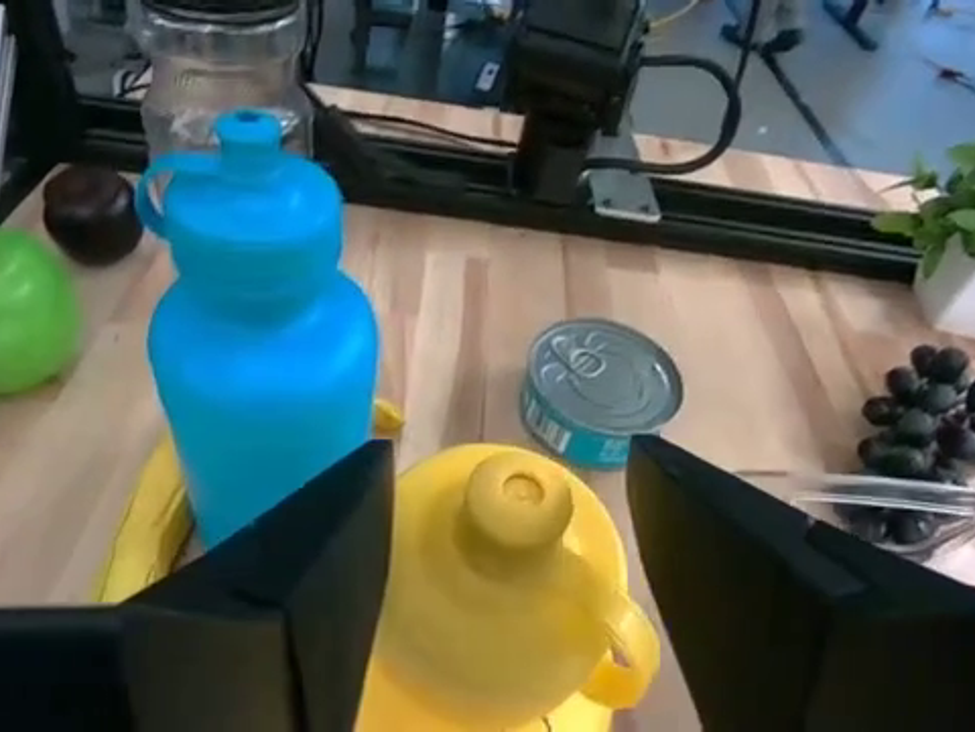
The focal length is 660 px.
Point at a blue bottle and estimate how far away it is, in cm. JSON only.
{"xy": [265, 334], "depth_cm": 19.0}
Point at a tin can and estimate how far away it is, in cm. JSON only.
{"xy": [602, 379], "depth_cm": 35.6}
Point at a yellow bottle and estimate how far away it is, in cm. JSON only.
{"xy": [508, 617], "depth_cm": 9.9}
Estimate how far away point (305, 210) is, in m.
0.173
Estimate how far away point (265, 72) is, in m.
0.265
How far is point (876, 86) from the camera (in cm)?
337.3
